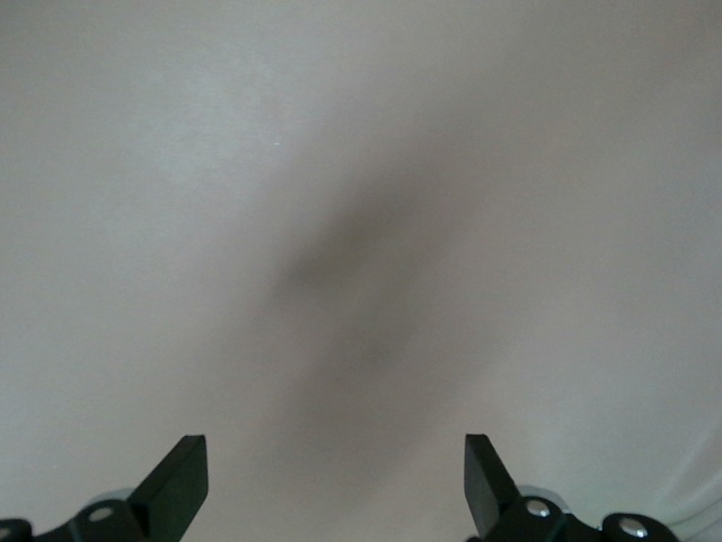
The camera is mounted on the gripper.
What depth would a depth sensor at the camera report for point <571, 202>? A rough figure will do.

~17 inches

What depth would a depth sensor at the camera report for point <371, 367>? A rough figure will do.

~17 inches

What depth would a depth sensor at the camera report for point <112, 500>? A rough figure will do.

~4 inches

